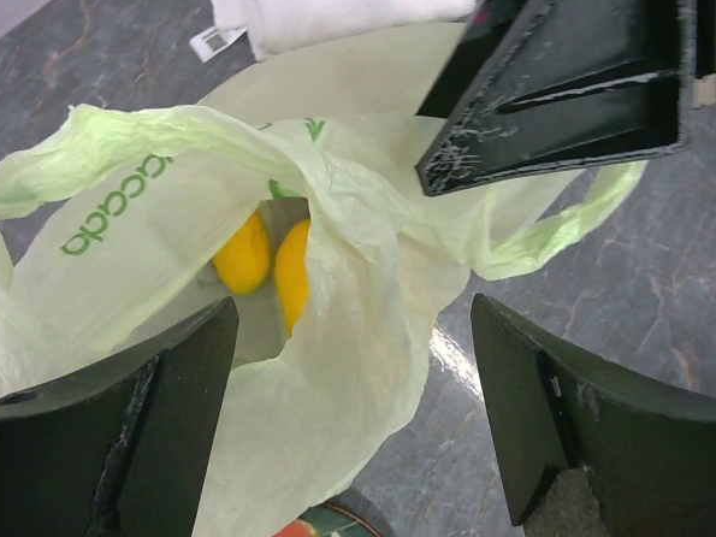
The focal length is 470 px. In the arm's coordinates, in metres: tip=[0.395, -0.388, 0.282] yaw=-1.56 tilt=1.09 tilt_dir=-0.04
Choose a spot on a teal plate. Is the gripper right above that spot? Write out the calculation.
Teal plate: pixel (342, 519)
Spot straight below the gripper: (333, 333)
Error right in the picture ≈ 0.006 m
Error up in the picture ≈ -0.146 m
Picture right, in the arm's axes = (cos(yaw), sin(yaw)) = (cos(-1.56), sin(-1.56)) = (0.011, -1.000)
Picture up, in the arm's axes = (-sin(yaw), cos(yaw)) = (1.000, 0.011)
Move = error right × picture right + error up × picture up = 0.006 × (0.011, -1.000) + (-0.146) × (1.000, 0.011) = (-0.146, -0.008) m
Goal = tip + move = (0.395, -0.388) + (-0.146, -0.008) = (0.249, -0.396) m
Distance to move = √((-0.146)² + (-0.008)²) = 0.146 m
Lined up (within 0.02 m)? 0.146 ≥ 0.02, so no
